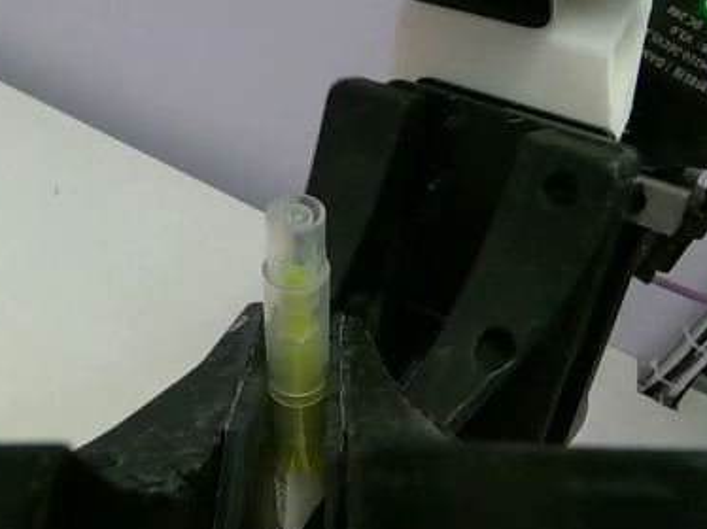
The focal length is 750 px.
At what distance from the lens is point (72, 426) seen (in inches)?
20.26

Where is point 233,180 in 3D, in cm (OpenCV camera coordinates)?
(-13.5, -9.5, 83.0)

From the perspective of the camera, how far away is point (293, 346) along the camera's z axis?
11.5 centimetres

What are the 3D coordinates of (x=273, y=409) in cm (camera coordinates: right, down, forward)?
(-1.0, 1.8, 9.5)

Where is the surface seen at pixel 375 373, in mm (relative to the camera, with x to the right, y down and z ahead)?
(3, 16, 109)

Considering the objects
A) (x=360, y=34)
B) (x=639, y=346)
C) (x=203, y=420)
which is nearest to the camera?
(x=203, y=420)

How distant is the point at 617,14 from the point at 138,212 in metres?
0.62

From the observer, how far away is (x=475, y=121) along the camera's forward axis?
16.5 centimetres

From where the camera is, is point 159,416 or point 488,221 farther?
point 488,221

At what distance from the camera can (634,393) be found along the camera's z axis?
78.7cm

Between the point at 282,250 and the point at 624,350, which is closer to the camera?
the point at 282,250

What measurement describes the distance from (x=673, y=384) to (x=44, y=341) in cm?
61.8

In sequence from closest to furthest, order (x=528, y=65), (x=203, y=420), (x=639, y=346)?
(x=203, y=420)
(x=528, y=65)
(x=639, y=346)

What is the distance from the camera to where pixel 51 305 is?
0.59 metres

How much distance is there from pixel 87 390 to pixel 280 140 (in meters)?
0.35

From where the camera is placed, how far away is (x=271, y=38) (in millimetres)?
735

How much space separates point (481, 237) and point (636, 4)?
59 mm

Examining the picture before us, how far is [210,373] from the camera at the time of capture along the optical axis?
10.8cm

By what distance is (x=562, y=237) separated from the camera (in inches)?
5.72

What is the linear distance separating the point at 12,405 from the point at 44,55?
1.517 feet

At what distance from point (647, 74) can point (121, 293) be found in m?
0.51

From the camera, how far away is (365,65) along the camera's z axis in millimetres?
724

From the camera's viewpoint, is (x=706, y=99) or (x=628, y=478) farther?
(x=706, y=99)
